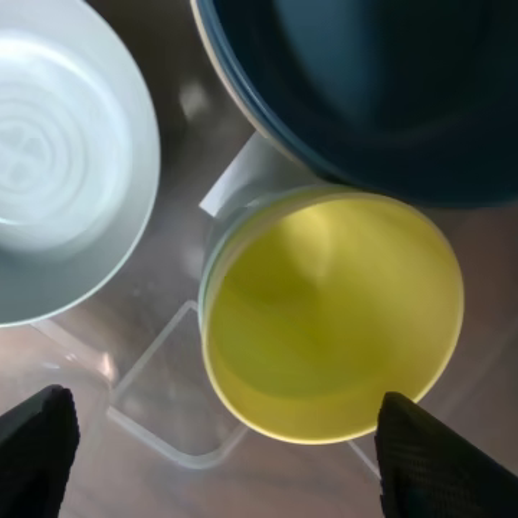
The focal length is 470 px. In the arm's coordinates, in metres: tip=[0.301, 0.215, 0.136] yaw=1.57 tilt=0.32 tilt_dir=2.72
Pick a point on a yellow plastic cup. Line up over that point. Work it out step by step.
Yellow plastic cup: pixel (289, 259)
Where the gripper would land: (182, 285)
Error right in the picture ≈ 0.051 m
Error up in the picture ≈ 0.015 m
Picture right, in the arm's axes = (cos(yaw), sin(yaw)) = (cos(1.57), sin(1.57)) = (0.001, 1.000)
Picture up, in the arm's axes = (-sin(yaw), cos(yaw)) = (-1.000, 0.001)
Move = error right * picture right + error up * picture up = 0.051 * (0.001, 1.000) + 0.015 * (-1.000, 0.001) = (-0.015, 0.051) m
Target = tip + move = (0.301, 0.215) + (-0.015, 0.051) = (0.286, 0.266) m
Distance to move = sqrt((-0.015)^2 + 0.051^2) = 0.053 m
Lined up to begin with (within 0.02 m)? 0.053 >= 0.02, so no
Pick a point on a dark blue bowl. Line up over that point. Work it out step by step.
Dark blue bowl: pixel (449, 102)
Where the gripper would land: (182, 285)
Error right in the picture ≈ 0.121 m
Error up in the picture ≈ 0.089 m
Picture right, in the arm's axes = (cos(yaw), sin(yaw)) = (cos(1.57), sin(1.57)) = (0.001, 1.000)
Picture up, in the arm's axes = (-sin(yaw), cos(yaw)) = (-1.000, 0.001)
Move = error right * picture right + error up * picture up = 0.121 * (0.001, 1.000) + 0.089 * (-1.000, 0.001) = (-0.089, 0.121) m
Target = tip + move = (0.301, 0.215) + (-0.089, 0.121) = (0.212, 0.336) m
Distance to move = sqrt((-0.089)^2 + 0.121^2) = 0.150 m
Lined up to begin with (within 0.02 m)? 0.150 >= 0.02, so no
